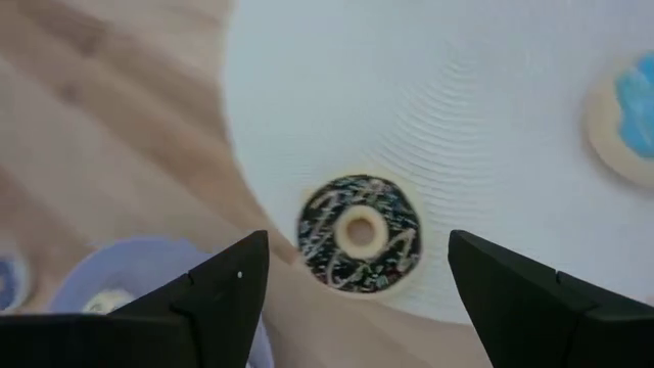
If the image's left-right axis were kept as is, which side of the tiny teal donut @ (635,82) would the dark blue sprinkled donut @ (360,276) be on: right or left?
Left.
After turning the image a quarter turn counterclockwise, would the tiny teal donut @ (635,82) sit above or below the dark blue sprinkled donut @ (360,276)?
Above.
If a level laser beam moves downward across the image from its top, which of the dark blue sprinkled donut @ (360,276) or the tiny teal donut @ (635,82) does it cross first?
The tiny teal donut.
